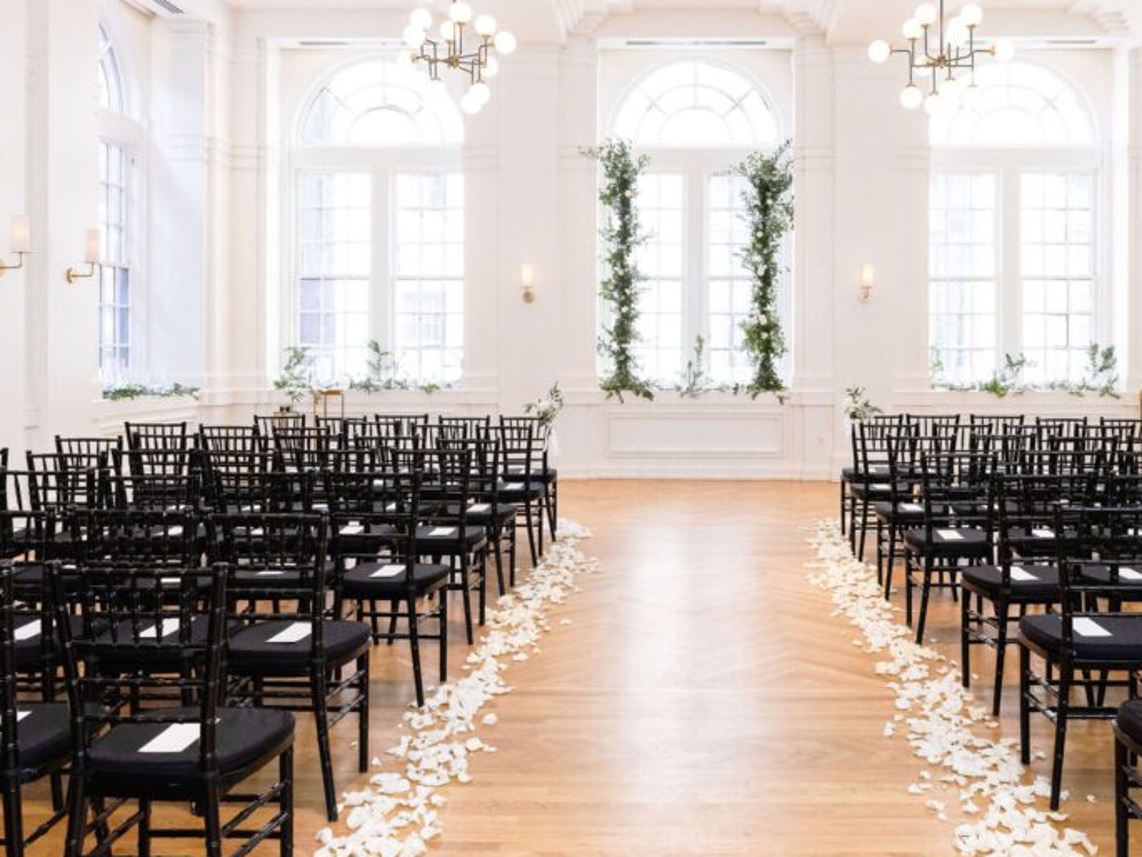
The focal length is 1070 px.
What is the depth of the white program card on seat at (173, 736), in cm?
274.3
